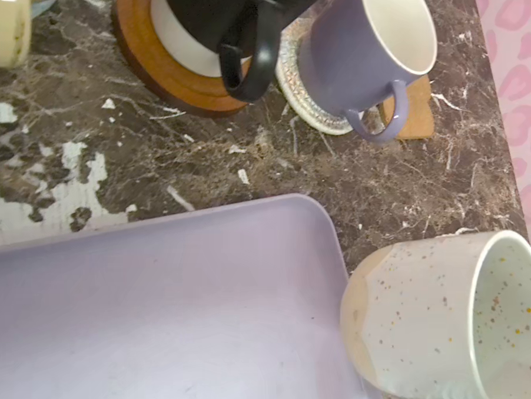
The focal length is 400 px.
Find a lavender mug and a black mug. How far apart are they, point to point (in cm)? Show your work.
Lavender mug: pixel (367, 50), depth ≈ 28.7 cm
Black mug: pixel (210, 19), depth ≈ 22.7 cm
Difference across the image ≈ 9.8 cm
Depth difference = 28.7 - 22.7 = 6.0 cm
Straight-line distance = sqrt(difference across the image^2 + depth difference^2) = sqrt(9.8^2 + 6.0^2) = 11.5 cm
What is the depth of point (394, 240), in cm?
39.3
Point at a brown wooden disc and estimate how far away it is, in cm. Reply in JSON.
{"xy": [194, 92], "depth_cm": 27.1}
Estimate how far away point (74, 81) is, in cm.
23.5
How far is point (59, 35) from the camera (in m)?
0.234
